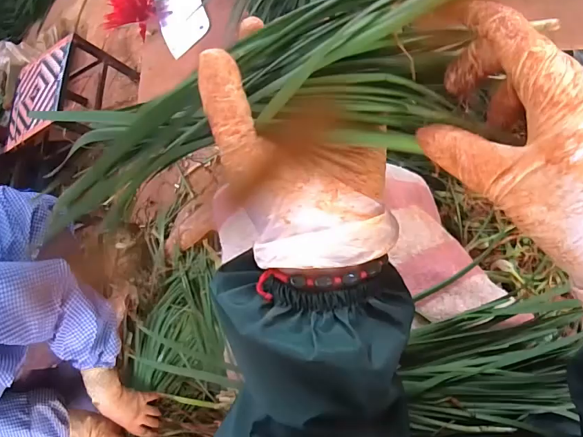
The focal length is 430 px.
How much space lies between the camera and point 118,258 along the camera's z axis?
1.092m

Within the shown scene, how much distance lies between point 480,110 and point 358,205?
7.7 cm

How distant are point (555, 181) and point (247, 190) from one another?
0.132 meters

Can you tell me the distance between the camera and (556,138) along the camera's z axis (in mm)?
130

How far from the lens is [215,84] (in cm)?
18.4

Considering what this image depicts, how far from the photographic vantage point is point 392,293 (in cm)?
21.9

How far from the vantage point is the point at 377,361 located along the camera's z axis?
0.196 m

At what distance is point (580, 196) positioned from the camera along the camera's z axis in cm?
12.9

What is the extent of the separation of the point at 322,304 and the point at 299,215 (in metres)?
0.046

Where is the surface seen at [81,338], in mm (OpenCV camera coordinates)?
(-353, 175, 615)

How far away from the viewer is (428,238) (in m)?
0.390

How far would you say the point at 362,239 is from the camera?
19.8 cm

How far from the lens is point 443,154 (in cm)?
17.5

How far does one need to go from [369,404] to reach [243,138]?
15.6 centimetres

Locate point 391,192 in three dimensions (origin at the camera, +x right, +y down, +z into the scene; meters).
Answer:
(0.097, -0.026, 0.408)

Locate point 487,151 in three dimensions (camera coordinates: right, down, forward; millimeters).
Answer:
(78, -30, 158)

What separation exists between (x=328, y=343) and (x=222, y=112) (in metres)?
0.118
